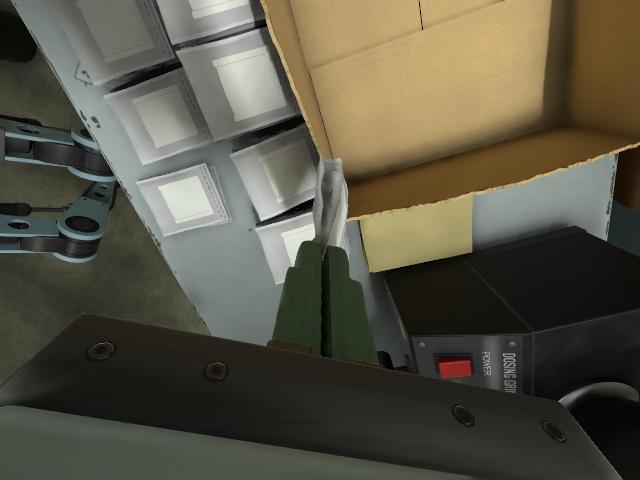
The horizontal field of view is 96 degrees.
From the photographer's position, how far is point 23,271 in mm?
1266

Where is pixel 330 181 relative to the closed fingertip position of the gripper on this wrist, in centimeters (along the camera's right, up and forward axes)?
(0.6, 4.3, 0.9)

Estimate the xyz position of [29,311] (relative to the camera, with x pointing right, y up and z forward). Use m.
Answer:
(-1.353, -0.333, 1.355)

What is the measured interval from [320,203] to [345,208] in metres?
0.048

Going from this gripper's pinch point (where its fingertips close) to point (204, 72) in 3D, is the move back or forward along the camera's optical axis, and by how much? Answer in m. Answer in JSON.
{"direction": "forward", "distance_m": 0.095}

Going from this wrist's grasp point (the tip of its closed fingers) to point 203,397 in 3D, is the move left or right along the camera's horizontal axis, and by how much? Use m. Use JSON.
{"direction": "left", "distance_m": 0.020}

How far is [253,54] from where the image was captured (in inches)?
10.01

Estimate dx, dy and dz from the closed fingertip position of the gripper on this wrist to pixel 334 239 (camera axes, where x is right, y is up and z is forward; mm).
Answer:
(9, 11, 22)

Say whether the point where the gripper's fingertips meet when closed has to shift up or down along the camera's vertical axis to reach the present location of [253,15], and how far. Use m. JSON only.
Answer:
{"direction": "up", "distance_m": 0.203}

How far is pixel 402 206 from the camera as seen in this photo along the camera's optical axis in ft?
0.853

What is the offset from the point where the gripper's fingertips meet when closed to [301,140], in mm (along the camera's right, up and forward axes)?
(-19, 111, 142)

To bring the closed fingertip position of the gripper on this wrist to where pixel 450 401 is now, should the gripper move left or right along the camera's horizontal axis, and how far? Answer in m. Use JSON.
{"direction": "right", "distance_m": 0.028}

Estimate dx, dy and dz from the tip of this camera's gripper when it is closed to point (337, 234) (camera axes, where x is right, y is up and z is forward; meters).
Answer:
(0.011, 0.014, 0.029)

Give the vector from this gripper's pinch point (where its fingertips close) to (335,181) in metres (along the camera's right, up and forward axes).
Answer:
(0.008, 0.043, 0.007)

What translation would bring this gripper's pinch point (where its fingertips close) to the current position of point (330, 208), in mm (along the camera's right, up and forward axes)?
(6, 27, 1)

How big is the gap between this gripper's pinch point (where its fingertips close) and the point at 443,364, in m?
0.222

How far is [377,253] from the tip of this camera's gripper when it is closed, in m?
0.250

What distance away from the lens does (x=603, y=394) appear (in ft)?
0.927

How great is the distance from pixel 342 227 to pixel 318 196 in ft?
0.163

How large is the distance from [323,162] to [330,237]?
0.041 meters
